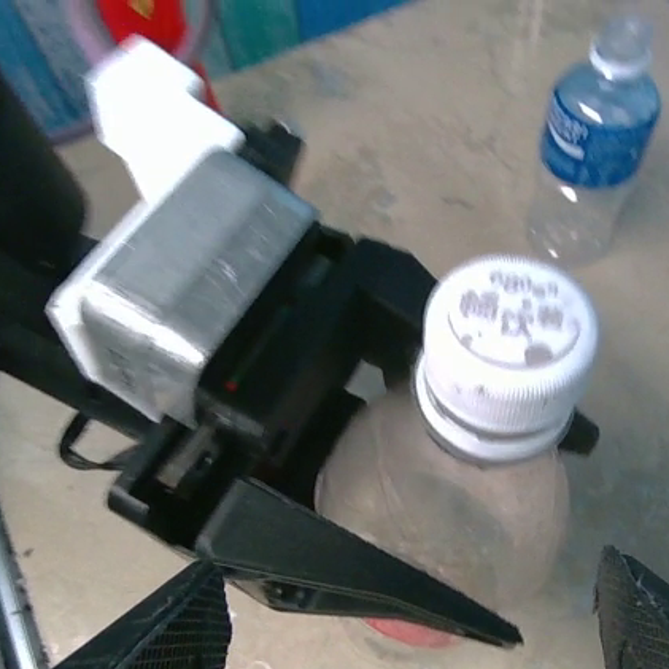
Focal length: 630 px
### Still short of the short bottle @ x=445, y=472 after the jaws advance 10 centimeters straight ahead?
No.

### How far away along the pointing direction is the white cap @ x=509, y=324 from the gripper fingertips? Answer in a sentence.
The forward distance from the fingertips along the tool axis to the white cap @ x=509, y=324 is 24 millimeters.

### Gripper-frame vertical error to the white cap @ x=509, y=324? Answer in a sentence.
For the arm to point straight at the white cap @ x=509, y=324, its up/down shift in the gripper's own frame is 34 millimeters up.

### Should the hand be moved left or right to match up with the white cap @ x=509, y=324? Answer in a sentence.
Relative to the end effector, the white cap @ x=509, y=324 falls on the right.

